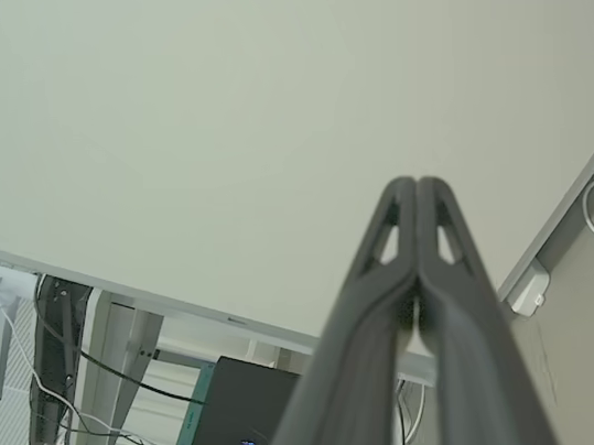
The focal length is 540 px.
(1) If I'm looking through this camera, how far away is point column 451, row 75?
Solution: roughly 70.4 centimeters
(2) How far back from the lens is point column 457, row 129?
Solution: roughly 75.4 centimeters
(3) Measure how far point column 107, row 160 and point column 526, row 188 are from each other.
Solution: roughly 63.7 centimeters
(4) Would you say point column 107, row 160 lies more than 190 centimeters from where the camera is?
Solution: no
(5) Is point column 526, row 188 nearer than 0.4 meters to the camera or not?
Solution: no
